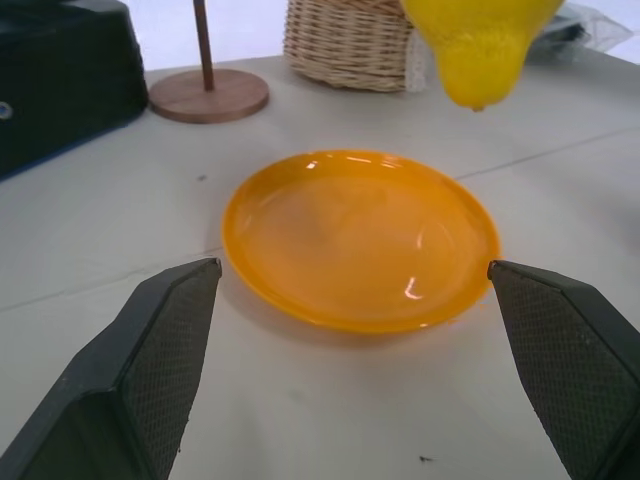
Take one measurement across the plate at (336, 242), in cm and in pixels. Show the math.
Real size ~ 18.5 cm
Opposite edges: (223, 242), (498, 242)
Size in the image = 498 - 223 = 275 px
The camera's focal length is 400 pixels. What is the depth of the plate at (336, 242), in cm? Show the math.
Depth = focal length * real size / size in the image = 400 * 18.5 / 275 = 26.9 cm
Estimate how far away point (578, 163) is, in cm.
38.7
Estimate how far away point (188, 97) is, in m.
0.447
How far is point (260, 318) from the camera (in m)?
0.232
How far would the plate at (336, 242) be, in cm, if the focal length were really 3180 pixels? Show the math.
Depth = focal length * real size / size in the image = 3180 * 18.5 / 275 = 213.9 cm
